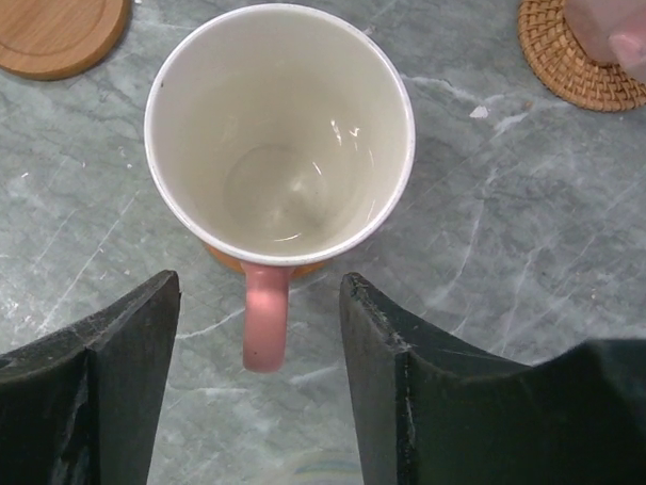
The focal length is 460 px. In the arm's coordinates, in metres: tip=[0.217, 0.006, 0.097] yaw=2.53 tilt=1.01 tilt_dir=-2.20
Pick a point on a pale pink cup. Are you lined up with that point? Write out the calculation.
Pale pink cup: at (279, 135)
Going straight down, the gripper lands at: (259, 285)
Gap right in the image ~ 0.008 m
Gap up in the image ~ 0.070 m
Image right, in the arm's axes = (cos(yaw), sin(yaw)) = (cos(2.53), sin(2.53)) = (-0.819, 0.574)
Image up, in the arm's axes = (-sin(yaw), cos(yaw)) = (-0.574, -0.819)
Move = gap right * image right + gap up * image up = 0.008 * (-0.819, 0.574) + 0.070 * (-0.574, -0.819) = (-0.047, -0.053) m
Target = tip + move = (0.217, 0.006) + (-0.047, -0.053) = (0.170, -0.047) m
Length of the move = sqrt((-0.047)**2 + (-0.053)**2) = 0.071 m
Lined up (within 0.02 m)? 0.071 >= 0.02, so no
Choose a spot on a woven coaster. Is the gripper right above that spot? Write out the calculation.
Woven coaster: at (590, 84)
Going straight down, the gripper lands at: (259, 285)
Gap right in the image ~ 0.182 m
Gap up in the image ~ 0.110 m
Image right, in the arm's axes = (cos(yaw), sin(yaw)) = (cos(2.53), sin(2.53)) = (-0.819, 0.574)
Image up, in the arm's axes = (-sin(yaw), cos(yaw)) = (-0.574, -0.819)
Move = gap right * image right + gap up * image up = 0.182 * (-0.819, 0.574) + 0.110 * (-0.574, -0.819) = (-0.212, 0.014) m
Target = tip + move = (0.217, 0.006) + (-0.212, 0.014) = (0.005, 0.020) m
Length of the move = sqrt((-0.212)**2 + 0.014**2) = 0.212 m
Lined up (within 0.02 m)? 0.212 >= 0.02, so no
